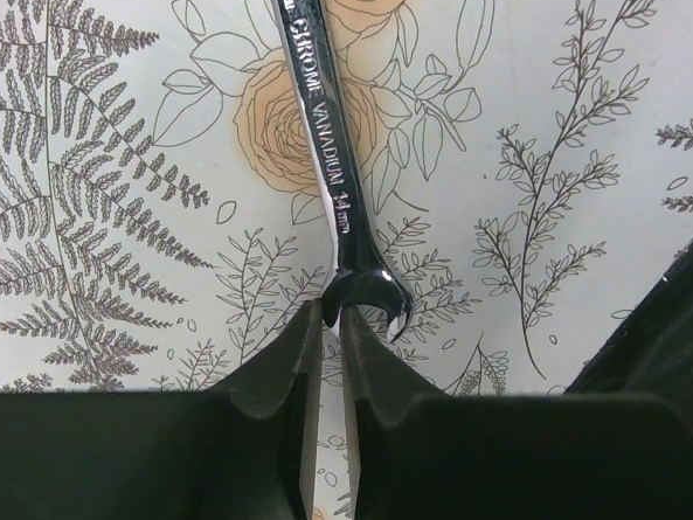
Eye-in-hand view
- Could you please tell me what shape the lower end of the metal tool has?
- It is an open, curved shape like a letter C or U.
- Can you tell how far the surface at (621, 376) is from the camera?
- 163 mm
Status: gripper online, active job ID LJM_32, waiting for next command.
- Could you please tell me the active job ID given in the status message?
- The active job ID is LJM_32.
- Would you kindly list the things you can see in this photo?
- I can see a shiny metal wrench, a surface printed with leaves and flowers, dark gripper fingers, and a dark object at the right edge.
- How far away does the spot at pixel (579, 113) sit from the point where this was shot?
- 118 mm
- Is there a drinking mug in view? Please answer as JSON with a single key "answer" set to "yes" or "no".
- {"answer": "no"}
